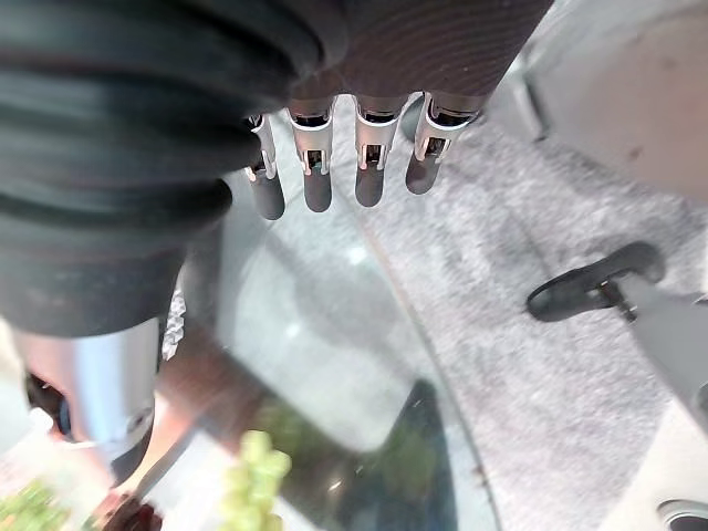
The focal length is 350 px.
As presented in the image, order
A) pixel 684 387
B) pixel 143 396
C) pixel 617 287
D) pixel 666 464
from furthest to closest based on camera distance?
1. pixel 666 464
2. pixel 617 287
3. pixel 684 387
4. pixel 143 396

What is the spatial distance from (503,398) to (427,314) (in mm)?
240

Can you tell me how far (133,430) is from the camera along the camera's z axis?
62 mm

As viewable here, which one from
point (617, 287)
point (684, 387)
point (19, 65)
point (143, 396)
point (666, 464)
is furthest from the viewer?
point (666, 464)

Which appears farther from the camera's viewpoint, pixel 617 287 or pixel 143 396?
pixel 617 287

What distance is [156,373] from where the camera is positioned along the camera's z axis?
65mm

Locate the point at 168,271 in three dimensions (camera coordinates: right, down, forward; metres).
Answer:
(-0.027, -0.002, 0.057)

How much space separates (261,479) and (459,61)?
0.350 metres

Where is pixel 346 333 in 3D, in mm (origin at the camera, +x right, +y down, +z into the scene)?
(19, 108, 747)

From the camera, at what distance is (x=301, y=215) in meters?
0.657

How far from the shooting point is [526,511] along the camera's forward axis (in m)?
0.831

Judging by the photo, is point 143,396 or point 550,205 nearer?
point 143,396

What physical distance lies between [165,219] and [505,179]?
590mm

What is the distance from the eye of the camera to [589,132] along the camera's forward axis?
0.483 feet

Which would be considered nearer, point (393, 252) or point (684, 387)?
point (684, 387)

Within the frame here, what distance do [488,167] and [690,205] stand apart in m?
0.285

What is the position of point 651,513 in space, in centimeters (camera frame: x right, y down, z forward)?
(67.3, 49.6, 74.6)

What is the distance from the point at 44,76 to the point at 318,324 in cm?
72.9

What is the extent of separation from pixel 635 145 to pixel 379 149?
0.093 m

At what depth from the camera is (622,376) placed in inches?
24.80

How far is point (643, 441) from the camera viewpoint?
26.59 inches

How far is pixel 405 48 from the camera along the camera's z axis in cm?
6.2

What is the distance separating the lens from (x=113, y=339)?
0.051m
